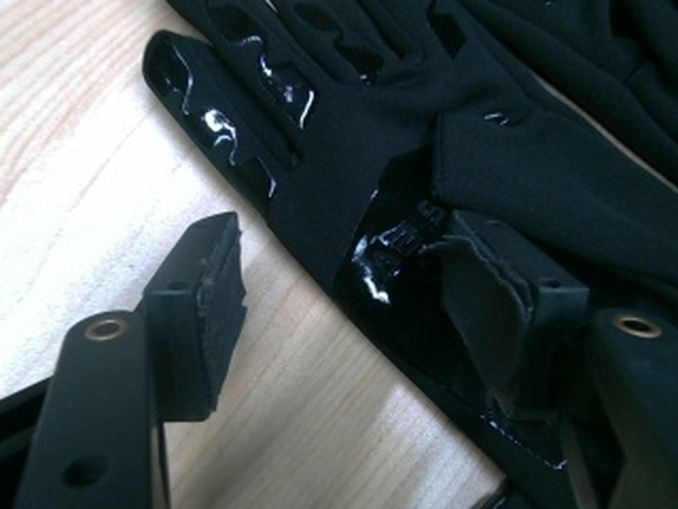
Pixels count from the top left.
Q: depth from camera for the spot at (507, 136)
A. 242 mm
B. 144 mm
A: B. 144 mm
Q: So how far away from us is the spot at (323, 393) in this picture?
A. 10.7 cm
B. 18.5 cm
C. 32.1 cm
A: A. 10.7 cm
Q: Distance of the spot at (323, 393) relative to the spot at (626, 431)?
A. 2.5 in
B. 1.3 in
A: A. 2.5 in
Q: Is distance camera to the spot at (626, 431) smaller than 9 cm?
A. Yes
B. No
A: A. Yes
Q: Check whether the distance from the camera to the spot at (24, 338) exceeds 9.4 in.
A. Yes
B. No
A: B. No
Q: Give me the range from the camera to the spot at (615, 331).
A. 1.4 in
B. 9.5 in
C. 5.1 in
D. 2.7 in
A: D. 2.7 in
